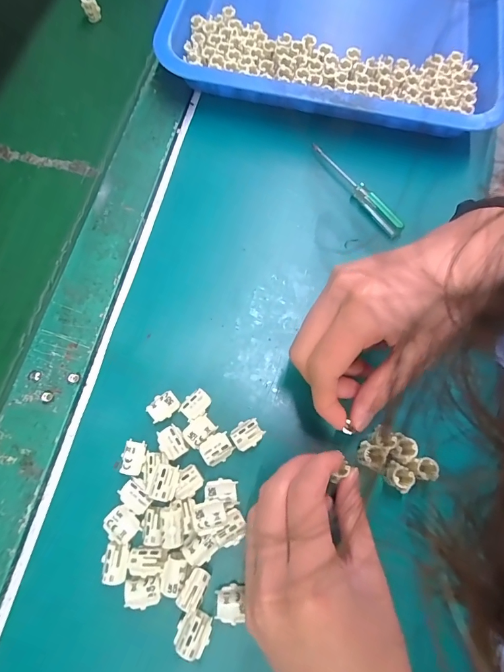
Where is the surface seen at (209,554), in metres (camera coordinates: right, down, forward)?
(-0.027, 0.140, 0.247)

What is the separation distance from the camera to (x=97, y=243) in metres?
0.32

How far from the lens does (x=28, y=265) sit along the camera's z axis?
36.5 centimetres

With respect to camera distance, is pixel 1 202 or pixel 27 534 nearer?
pixel 27 534

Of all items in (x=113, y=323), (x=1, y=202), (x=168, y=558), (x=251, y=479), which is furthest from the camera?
(x=1, y=202)

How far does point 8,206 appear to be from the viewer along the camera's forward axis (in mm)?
356

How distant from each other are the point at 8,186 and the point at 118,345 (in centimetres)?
20.4

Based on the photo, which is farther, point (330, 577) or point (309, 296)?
point (309, 296)

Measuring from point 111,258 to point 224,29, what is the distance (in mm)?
262

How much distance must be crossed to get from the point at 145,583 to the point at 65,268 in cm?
24.4

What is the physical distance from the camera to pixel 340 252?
33.2 centimetres

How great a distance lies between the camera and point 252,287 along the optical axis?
319 mm

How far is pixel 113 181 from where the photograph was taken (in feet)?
1.11

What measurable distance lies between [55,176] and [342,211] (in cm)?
27.4

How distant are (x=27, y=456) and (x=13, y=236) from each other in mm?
218

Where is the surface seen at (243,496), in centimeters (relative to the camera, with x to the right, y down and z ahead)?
(-0.6, 11.2, 26.9)

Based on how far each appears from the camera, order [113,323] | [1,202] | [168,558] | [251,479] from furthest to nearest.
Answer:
1. [1,202]
2. [113,323]
3. [251,479]
4. [168,558]

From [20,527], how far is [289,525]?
182mm

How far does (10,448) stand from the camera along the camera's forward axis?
26.8 centimetres

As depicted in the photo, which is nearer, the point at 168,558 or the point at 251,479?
the point at 168,558

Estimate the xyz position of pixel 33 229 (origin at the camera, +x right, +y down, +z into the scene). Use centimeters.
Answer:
(-21.4, -10.5, 36.4)

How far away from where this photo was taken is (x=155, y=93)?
37.1 cm

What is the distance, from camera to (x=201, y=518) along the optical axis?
0.799 ft
